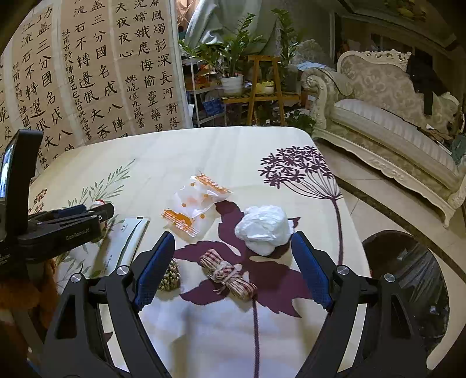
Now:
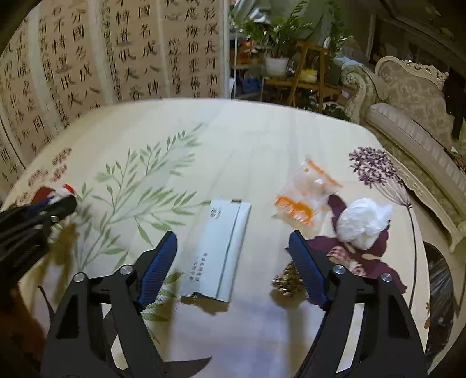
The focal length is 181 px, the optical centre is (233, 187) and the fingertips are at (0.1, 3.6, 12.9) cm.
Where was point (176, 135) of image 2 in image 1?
[115, 171]
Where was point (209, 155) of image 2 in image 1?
[133, 184]
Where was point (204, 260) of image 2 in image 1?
[107, 266]
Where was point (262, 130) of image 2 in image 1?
[180, 155]
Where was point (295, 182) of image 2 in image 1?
[180, 196]
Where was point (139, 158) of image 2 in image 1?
[89, 193]
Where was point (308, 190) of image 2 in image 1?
[189, 201]
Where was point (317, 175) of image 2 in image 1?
[202, 187]
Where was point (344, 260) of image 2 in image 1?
[212, 262]
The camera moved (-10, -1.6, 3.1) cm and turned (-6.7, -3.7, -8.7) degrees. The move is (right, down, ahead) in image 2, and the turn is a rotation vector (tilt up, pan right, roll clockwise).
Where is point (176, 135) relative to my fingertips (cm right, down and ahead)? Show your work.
Match in image 1: (115, 171)
Lens distortion: too large to triangulate
Depth by eye ≈ 24.4 cm
Right of the camera ≈ -8.3 cm
Down from the camera ≈ -7.5 cm
Offset = (right, down, depth) - fingertips = (-8.3, -7.5, 24.4) - (0.1, 3.6, 12.9) = (-8.4, -11.1, 11.5) cm
Between the fingers? no
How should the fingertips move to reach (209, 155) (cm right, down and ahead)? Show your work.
Match in image 1: (133, 184)
Lens distortion: too large to triangulate
Depth by eye ≈ 21.2 cm
Right of the camera = (x - centre x) × depth / focal length = (209 - 233) × 21.2 / 181 = -2.8 cm
Down from the camera = (y - centre y) × depth / focal length = (155 - 187) × 21.2 / 181 = -3.7 cm
Offset = (right, down, depth) - fingertips = (-2.8, -3.7, 21.2) - (0.1, 3.6, 12.9) = (-2.9, -7.3, 8.3) cm
Between the fingers? no
